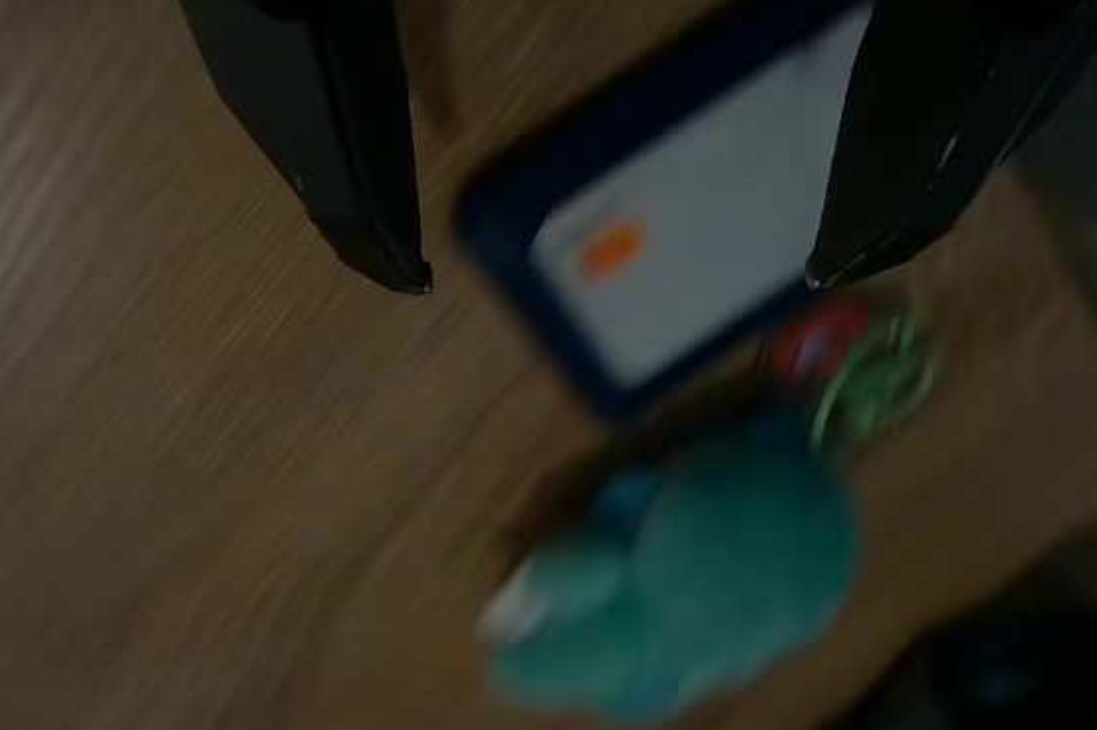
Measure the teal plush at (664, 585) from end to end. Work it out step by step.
Physical size ~ 10.6 cm
Endpoints: (493, 660), (851, 504)
Size in the image = sqrt((851 - 493)**2 + (660 - 504)**2) = 391 px
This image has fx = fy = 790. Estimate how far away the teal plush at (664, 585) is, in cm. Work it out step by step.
Distance = focal length * physical size / size in the image = 790 * 10.6 / 391 = 21.4 cm
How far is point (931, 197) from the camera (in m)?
0.082
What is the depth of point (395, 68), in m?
0.088
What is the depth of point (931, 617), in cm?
36.5
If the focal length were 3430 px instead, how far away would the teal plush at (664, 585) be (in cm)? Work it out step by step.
Distance = focal length * physical size / size in the image = 3430 * 10.6 / 391 = 93.0 cm
